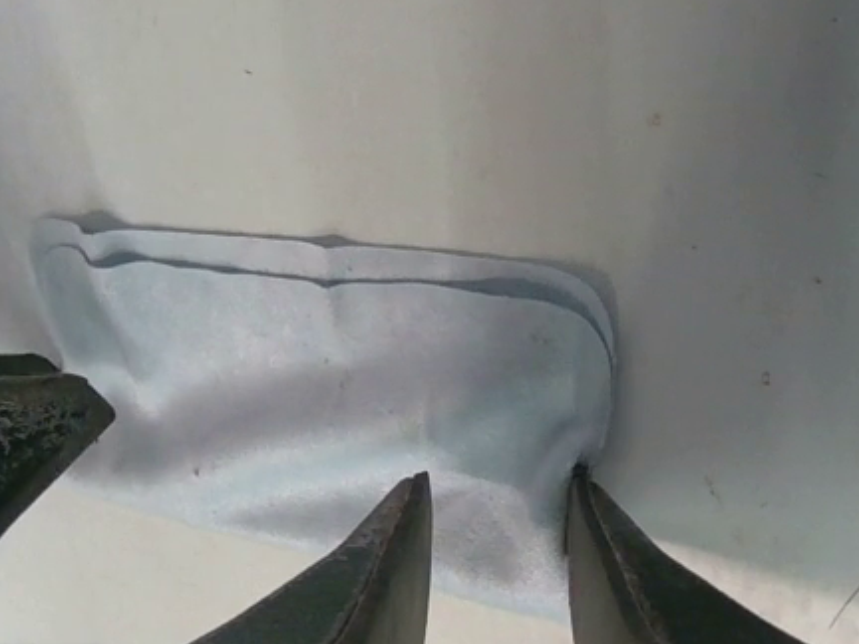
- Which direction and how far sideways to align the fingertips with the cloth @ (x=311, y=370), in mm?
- 37mm to the left
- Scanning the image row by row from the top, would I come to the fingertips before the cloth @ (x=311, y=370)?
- No
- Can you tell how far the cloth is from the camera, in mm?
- Approx. 168mm
